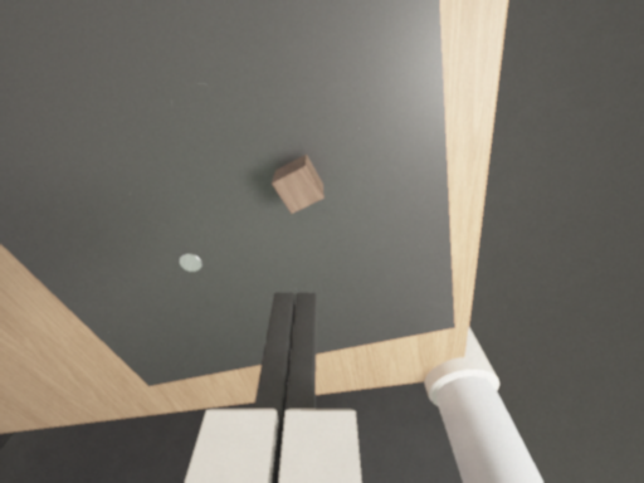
[request] In this picture, how far from the camera is the coin @ column 190, row 262? Give it in centimeters.
[reply] 29.3 cm
[request] How much is the distance from the coin @ column 190, row 262 to the block @ column 298, row 184? Give it in centimeters.
[reply] 14.5 cm
[request] How much more depth does the point at column 515, row 252 have than the point at column 164, row 49? Give it in centimeters.
[reply] 126.7 cm
[request] What distance is the block @ column 298, row 184 from the camera at? Give it in centimeters.
[reply] 22.3 cm
[request] Looking at this photo, would you say the point at column 195, row 91 is nearer to the camera than the point at column 130, row 467?
[reply] yes
[request] Which object lies further away from the lens, the point at column 555, row 371 or the point at column 208, row 167?
[reply] the point at column 555, row 371
[request] Let me know the depth of the point at column 71, row 326. Give it in centimeters.
[reply] 34.2 cm
